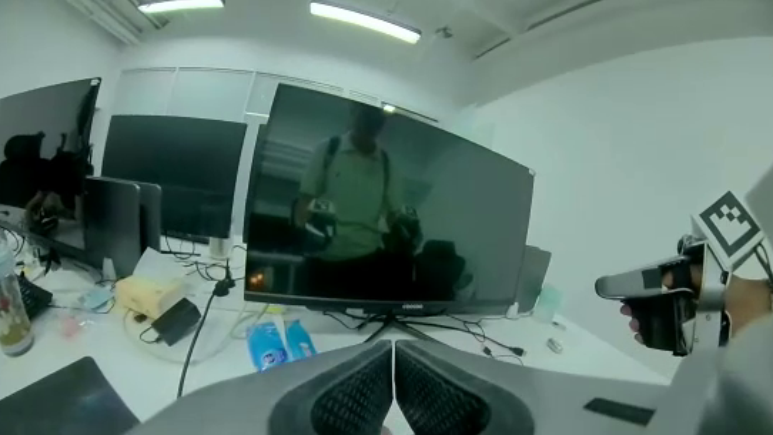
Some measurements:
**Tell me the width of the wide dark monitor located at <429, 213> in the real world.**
About 36.1 centimetres.

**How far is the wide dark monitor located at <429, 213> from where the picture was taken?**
About 39.9 centimetres.

